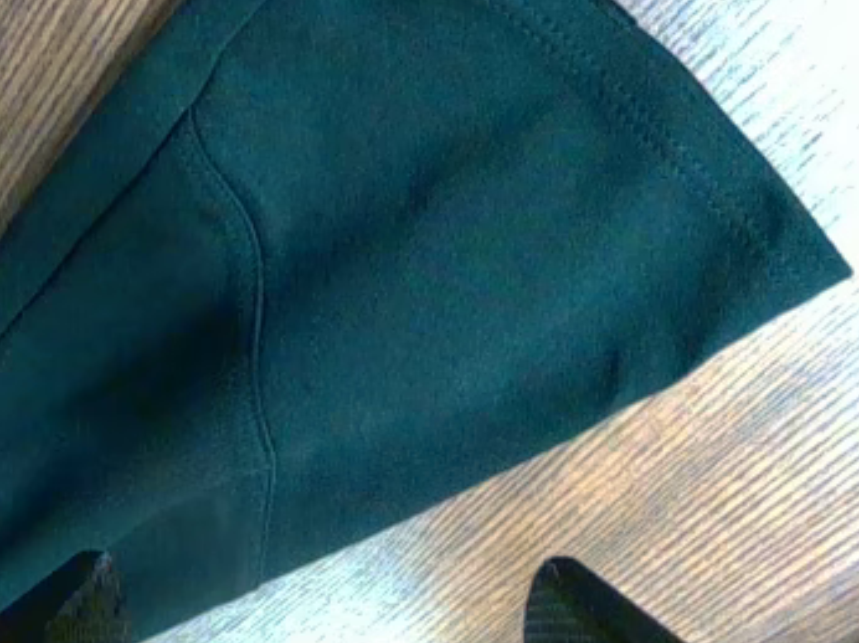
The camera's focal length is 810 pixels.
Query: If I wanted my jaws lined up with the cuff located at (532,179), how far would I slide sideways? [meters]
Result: 0.042 m right
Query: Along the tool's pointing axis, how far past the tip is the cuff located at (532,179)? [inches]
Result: 3.4 in
